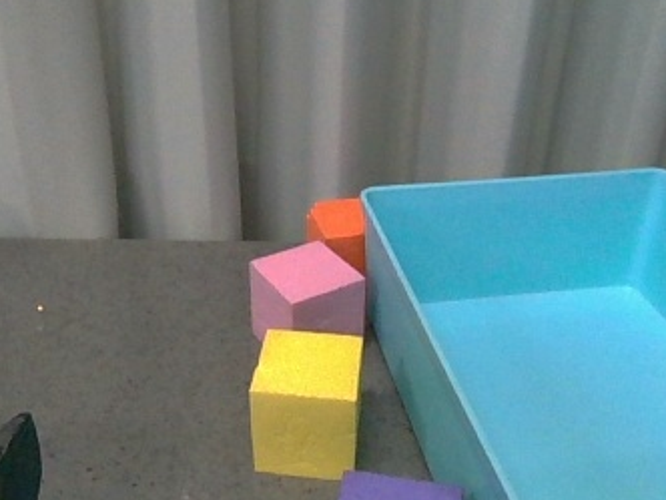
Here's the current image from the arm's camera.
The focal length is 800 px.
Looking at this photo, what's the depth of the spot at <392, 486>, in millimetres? 381 mm from the camera.
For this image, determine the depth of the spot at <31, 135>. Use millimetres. That's 649 mm.
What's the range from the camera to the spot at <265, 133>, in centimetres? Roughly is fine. That's 71 cm.
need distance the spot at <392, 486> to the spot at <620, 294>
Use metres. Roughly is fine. roughly 0.34 m
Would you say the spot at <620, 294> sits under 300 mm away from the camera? No.
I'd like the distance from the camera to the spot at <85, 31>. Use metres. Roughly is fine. Roughly 0.63 m.
